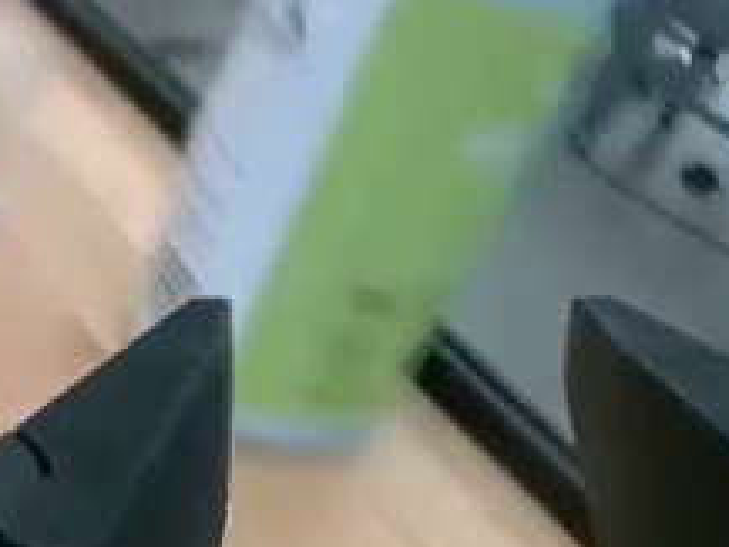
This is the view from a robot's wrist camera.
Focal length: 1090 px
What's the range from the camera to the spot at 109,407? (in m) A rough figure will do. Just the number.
0.08
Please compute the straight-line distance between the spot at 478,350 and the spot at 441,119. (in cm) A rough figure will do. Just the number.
18
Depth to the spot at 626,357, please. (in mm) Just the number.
93
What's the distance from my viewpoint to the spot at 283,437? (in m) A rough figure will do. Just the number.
0.38
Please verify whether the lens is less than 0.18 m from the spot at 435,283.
no
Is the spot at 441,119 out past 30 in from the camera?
no
